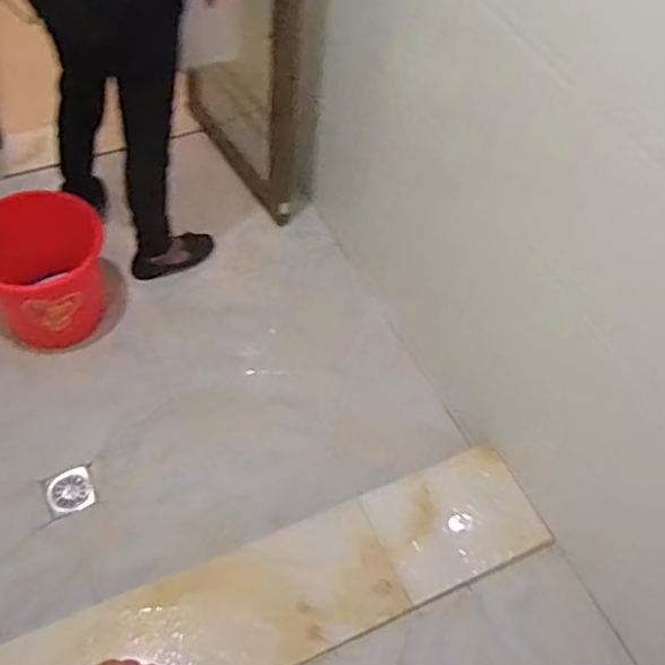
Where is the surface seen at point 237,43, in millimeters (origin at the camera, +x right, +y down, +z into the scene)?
(-216, -658, 1639)

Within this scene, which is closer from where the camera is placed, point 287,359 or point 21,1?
point 21,1

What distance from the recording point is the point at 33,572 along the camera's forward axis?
4.805 ft

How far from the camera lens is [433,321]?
5.961 ft

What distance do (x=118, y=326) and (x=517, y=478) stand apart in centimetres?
104.1

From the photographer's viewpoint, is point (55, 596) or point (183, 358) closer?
point (55, 596)

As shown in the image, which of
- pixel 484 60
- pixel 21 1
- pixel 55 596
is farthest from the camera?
pixel 484 60

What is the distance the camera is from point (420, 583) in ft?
4.71

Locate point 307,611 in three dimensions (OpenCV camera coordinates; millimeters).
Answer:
(-47, 529, 1346)

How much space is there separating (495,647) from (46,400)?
1136 mm

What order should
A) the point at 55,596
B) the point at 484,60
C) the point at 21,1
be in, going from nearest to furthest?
the point at 21,1 → the point at 55,596 → the point at 484,60

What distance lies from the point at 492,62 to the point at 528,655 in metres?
1.27

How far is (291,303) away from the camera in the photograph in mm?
1921

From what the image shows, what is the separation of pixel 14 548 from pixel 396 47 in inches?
56.38

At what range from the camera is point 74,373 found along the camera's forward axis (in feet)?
5.72

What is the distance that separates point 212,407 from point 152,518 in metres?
0.31

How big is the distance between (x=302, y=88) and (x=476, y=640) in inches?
52.07

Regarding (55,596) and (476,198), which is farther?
(476,198)

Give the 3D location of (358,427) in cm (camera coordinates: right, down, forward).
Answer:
(6.1, 22.4, 169.7)

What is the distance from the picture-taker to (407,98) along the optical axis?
71.19 inches

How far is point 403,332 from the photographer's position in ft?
6.06

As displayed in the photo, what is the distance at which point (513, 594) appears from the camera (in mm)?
1413

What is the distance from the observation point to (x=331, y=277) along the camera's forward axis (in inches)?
75.99
